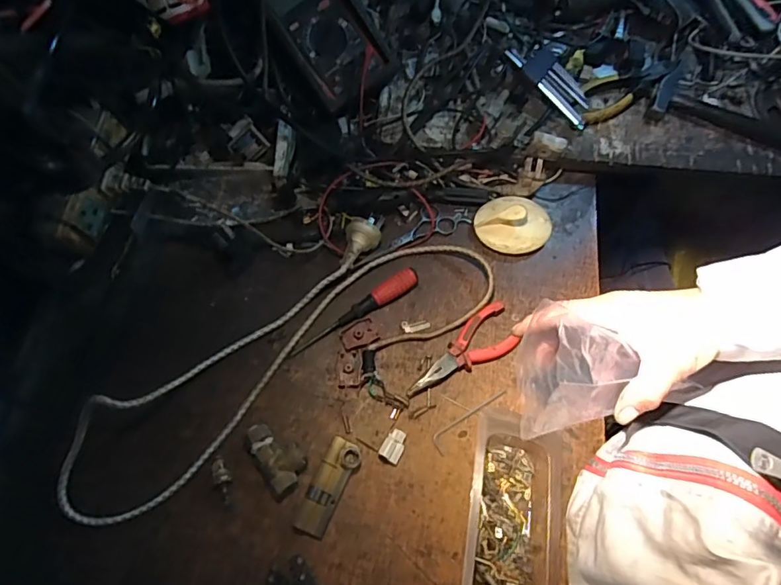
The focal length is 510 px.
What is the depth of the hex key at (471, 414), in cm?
52.5
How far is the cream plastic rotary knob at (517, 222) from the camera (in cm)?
59.3
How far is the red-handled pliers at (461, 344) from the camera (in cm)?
53.9
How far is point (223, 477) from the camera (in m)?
0.474
